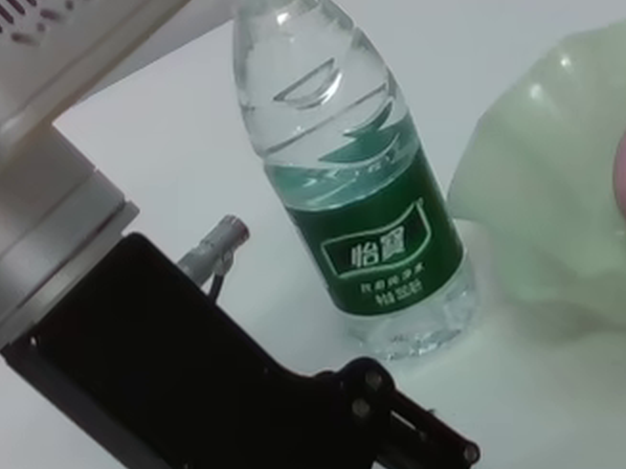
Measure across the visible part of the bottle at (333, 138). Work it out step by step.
True span ≈ 5.6 cm
Endpoints: (267, 172), (404, 103)
Span in pixels = sqrt((404 - 267)^2 + (172 - 103)^2) = 153 px
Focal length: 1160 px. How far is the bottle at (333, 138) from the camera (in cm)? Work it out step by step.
Depth = focal length * true span / span in pixels = 1160 * 5.6 / 153 = 42.5 cm
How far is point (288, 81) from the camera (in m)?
0.405
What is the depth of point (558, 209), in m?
0.488
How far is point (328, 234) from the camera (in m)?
0.433
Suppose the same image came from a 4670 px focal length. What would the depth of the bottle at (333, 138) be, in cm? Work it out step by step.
Depth = focal length * true span / span in pixels = 4670 * 5.6 / 153 = 170.9 cm
